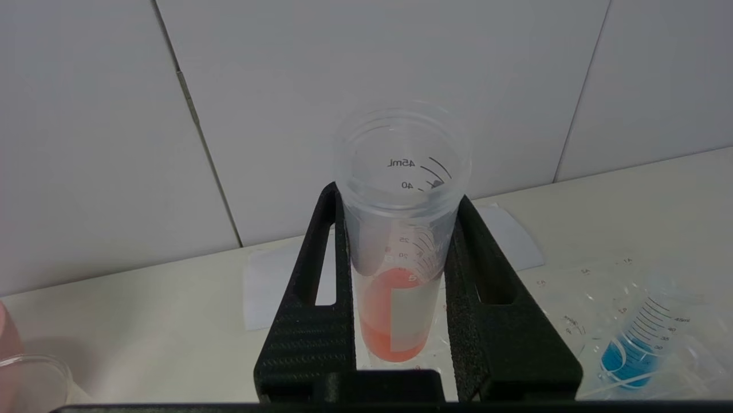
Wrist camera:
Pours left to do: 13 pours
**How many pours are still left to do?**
There are 13 pours left to do.

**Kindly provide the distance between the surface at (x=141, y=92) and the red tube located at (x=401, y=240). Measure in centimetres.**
30 cm

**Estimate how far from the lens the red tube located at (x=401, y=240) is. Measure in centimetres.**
10 cm

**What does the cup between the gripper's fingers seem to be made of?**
Clear plastic

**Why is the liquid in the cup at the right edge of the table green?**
It isn't green; the liquid in that cup is blue.

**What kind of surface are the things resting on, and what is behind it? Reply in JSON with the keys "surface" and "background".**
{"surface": "white tabletop", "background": "white panelled wall"}

